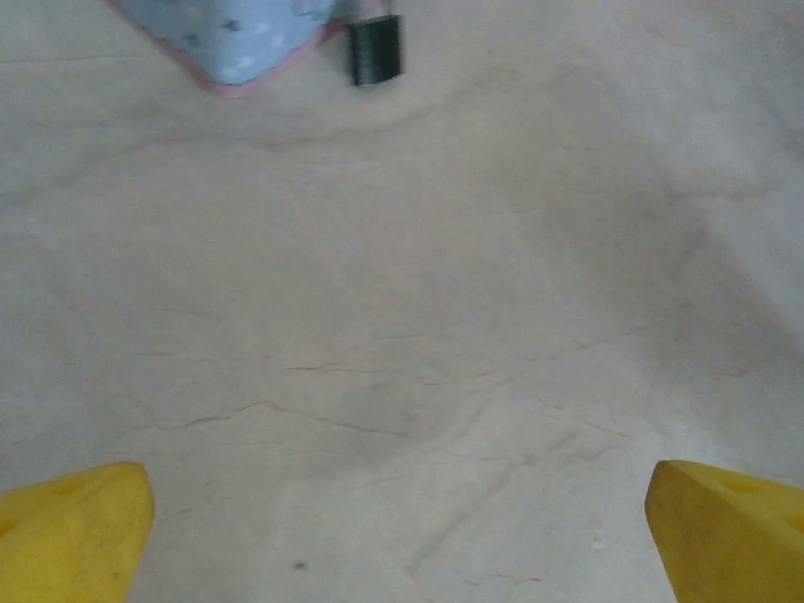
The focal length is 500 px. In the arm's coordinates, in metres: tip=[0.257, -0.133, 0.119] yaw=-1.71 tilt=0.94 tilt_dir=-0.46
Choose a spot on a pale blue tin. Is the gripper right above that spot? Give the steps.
Pale blue tin: at (239, 38)
Where the gripper would land: (284, 505)
Error right in the image: about -0.043 m
Error up in the image: about 0.171 m
Image right, in the arm's axes = (cos(yaw), sin(yaw)) = (cos(-1.71), sin(-1.71)) = (-0.139, -0.990)
Image up, in the arm's axes = (-sin(yaw), cos(yaw)) = (0.990, -0.139)
Move = error right * image right + error up * image up = -0.043 * (-0.139, -0.990) + 0.171 * (0.990, -0.139) = (0.175, 0.019) m
Goal = tip + move = (0.257, -0.133) + (0.175, 0.019) = (0.432, -0.114) m
Distance to move = sqrt(0.175^2 + 0.019^2) = 0.176 m
Lined up (within 0.02 m)? 0.176 >= 0.02, so no
